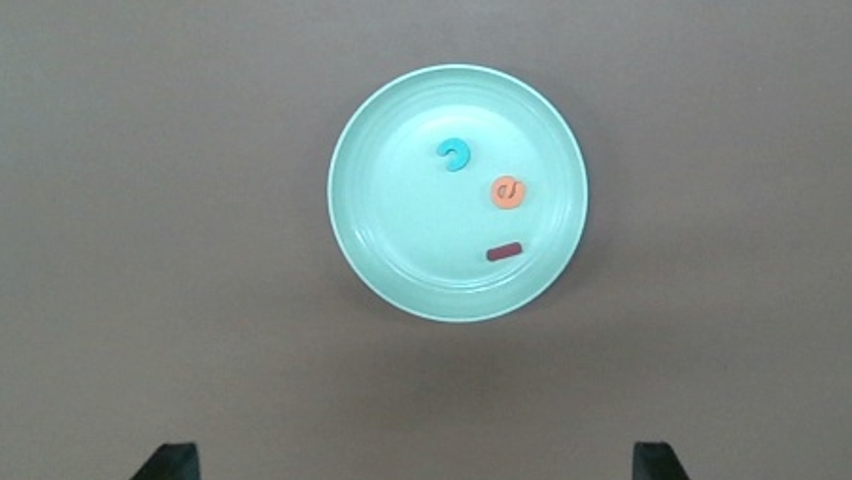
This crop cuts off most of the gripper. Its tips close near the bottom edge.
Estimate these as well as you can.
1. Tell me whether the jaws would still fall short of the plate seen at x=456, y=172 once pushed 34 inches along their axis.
Nope
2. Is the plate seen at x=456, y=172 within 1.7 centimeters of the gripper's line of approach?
Nope
